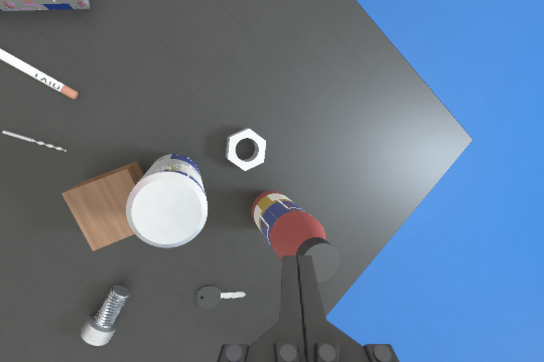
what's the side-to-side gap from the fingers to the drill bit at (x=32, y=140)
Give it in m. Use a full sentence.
Lining my fingers up with the drill bit at (x=32, y=140) takes a sideways move of 0.232 meters to the left.
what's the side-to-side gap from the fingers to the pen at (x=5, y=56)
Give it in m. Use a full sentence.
Lining my fingers up with the pen at (x=5, y=56) takes a sideways move of 0.241 meters to the left.
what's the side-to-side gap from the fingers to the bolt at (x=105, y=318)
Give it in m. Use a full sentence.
Lining my fingers up with the bolt at (x=105, y=318) takes a sideways move of 0.173 meters to the left.
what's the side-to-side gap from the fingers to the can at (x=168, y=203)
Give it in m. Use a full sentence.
Lining my fingers up with the can at (x=168, y=203) takes a sideways move of 0.075 meters to the left.
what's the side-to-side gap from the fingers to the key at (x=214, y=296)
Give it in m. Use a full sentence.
Lining my fingers up with the key at (x=214, y=296) takes a sideways move of 0.068 meters to the left.
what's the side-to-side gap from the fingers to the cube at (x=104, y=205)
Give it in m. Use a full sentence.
Lining my fingers up with the cube at (x=104, y=205) takes a sideways move of 0.150 meters to the left.
